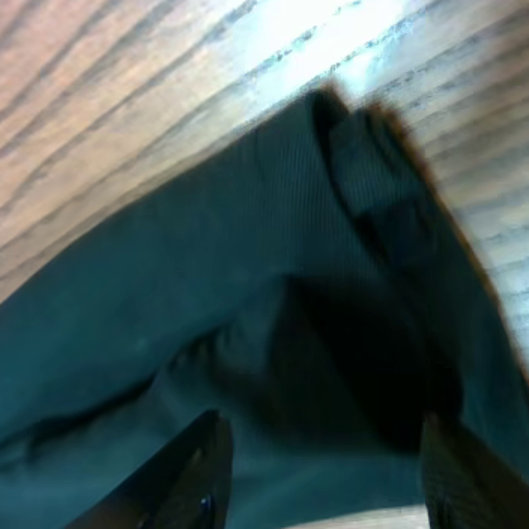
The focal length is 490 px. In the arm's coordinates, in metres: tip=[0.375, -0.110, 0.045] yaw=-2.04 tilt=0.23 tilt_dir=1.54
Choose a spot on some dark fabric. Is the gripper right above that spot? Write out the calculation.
Dark fabric: pixel (271, 298)
Spot straight below the gripper: (359, 303)
Offset right in the image ≈ -0.025 m
Offset up in the image ≈ -0.002 m
Image right, in the arm's axes = (cos(yaw), sin(yaw)) = (cos(-2.04), sin(-2.04)) = (-0.452, -0.892)
Image up, in the arm's axes = (-sin(yaw), cos(yaw)) = (0.892, -0.452)
Move = offset right × image right + offset up × image up = -0.025 × (-0.452, -0.892) + (-0.002) × (0.892, -0.452) = (0.010, 0.023) m
Goal = tip + move = (0.375, -0.110) + (0.010, 0.023) = (0.385, -0.087) m
Length of the move = √(0.010² + 0.023²) = 0.025 m
Lined up (within 0.02 m)? 0.025 ≥ 0.02, so no
